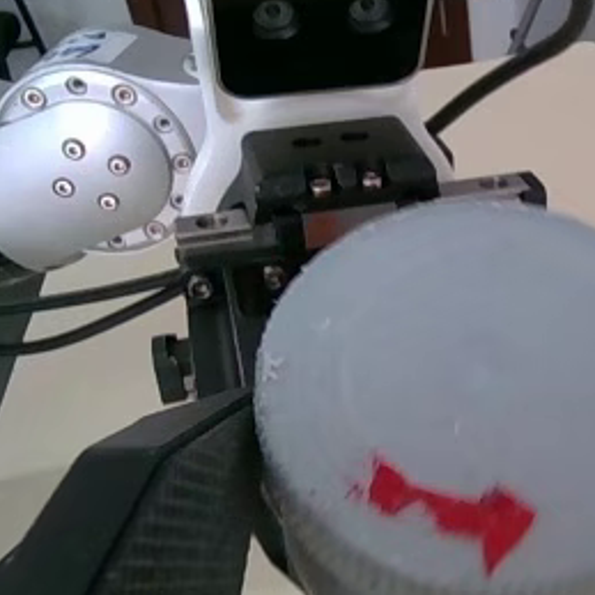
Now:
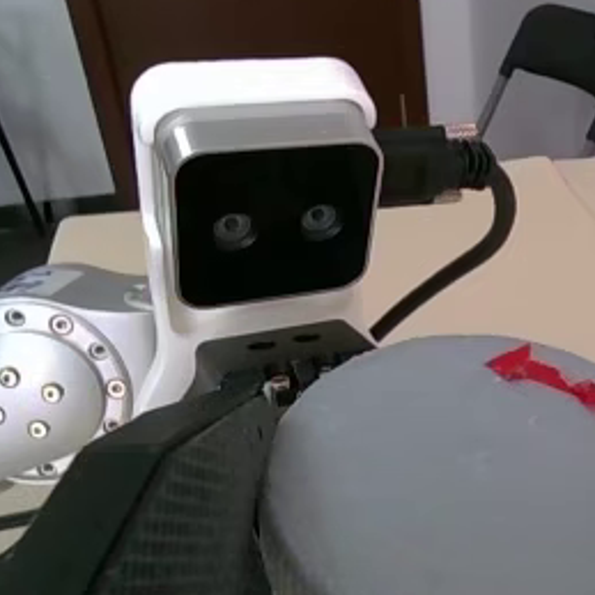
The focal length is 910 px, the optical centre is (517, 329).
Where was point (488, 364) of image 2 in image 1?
moved
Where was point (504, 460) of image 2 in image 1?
moved
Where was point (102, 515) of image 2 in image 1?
on the gripper
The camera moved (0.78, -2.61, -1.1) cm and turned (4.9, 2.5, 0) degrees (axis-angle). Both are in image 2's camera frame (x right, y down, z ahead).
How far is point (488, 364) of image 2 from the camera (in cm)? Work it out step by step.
Match in image 1: it moved, so can't triangulate
Depth ≈ 11.4 cm
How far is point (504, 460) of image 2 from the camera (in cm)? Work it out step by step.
Match in image 1: it moved, so can't triangulate
Depth ≈ 10.0 cm
